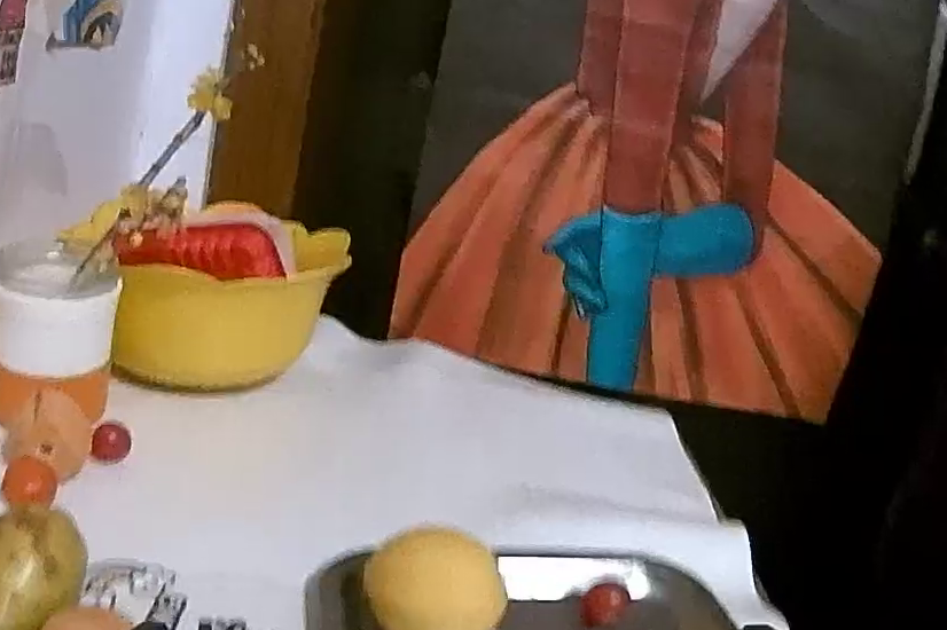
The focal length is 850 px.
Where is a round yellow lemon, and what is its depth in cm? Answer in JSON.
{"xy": [436, 584], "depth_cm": 36.0}
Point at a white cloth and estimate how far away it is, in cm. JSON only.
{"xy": [245, 491], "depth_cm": 48.4}
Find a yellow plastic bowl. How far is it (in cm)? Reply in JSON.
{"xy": [188, 331], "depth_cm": 53.9}
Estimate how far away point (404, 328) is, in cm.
100.1
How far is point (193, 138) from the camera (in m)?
0.693
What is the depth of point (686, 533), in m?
0.520
